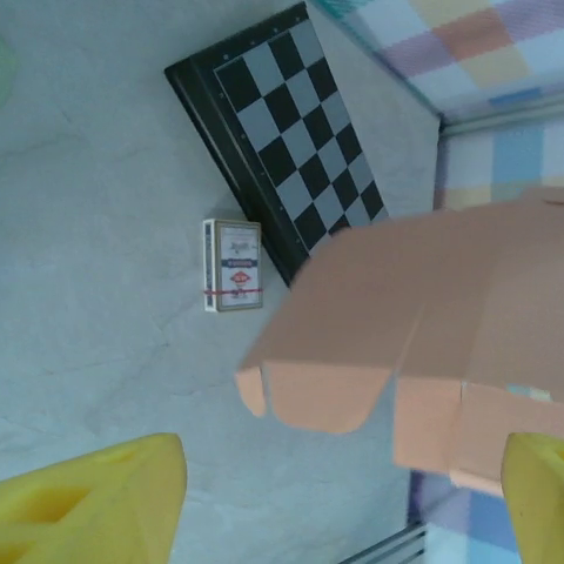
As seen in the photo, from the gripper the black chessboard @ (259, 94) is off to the left.
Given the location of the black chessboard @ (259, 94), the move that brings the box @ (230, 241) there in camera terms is 2.8 cm right, 14.2 cm up and 0.3 cm back.
